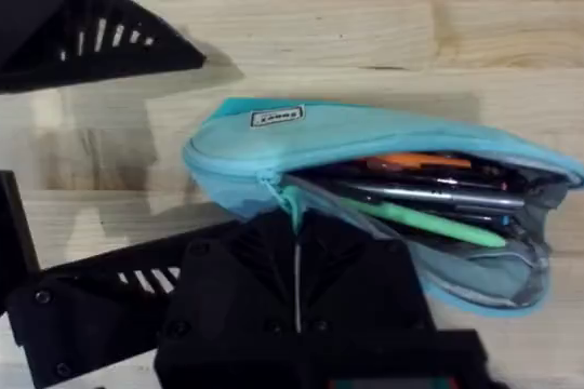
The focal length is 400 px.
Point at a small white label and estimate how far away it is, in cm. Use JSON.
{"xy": [263, 118], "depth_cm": 22.4}
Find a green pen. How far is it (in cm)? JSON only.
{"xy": [432, 223], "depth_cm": 23.7}
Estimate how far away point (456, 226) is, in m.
0.24
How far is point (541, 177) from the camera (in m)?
0.24
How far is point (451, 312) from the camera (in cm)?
29.7
